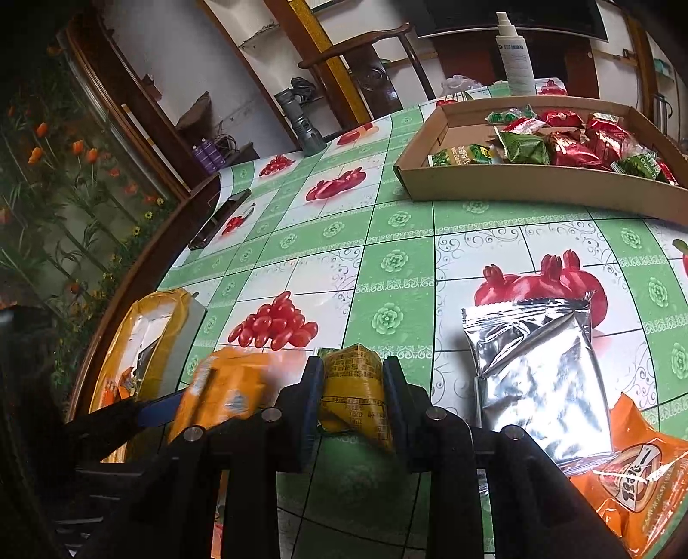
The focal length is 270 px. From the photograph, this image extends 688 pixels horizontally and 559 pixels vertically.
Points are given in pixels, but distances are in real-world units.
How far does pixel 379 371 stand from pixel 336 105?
1445 mm

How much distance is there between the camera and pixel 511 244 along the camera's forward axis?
15.4 cm

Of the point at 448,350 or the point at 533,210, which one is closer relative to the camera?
the point at 448,350

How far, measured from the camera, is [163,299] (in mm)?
287

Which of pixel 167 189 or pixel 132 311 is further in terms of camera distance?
pixel 167 189

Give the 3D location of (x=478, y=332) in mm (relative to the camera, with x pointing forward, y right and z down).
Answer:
(111, 58, 17)

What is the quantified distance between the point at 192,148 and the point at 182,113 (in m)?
0.516

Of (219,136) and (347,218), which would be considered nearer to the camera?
(347,218)

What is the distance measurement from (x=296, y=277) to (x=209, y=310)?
12.4cm

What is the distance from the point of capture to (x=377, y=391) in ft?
0.332

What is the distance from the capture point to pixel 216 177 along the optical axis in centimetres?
123.8

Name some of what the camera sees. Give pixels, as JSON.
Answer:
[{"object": "white spray bottle", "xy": [514, 60]}, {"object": "orange bag", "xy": [637, 482]}]

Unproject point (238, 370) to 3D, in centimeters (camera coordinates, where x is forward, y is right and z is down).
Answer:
(13.2, -6.2, 4.1)

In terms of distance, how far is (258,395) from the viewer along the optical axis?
12.9 cm

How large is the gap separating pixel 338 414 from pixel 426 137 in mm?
283

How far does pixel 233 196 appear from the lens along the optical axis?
19.87 inches

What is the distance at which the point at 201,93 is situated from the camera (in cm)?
114.9

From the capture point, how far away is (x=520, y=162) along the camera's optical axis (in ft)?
0.553
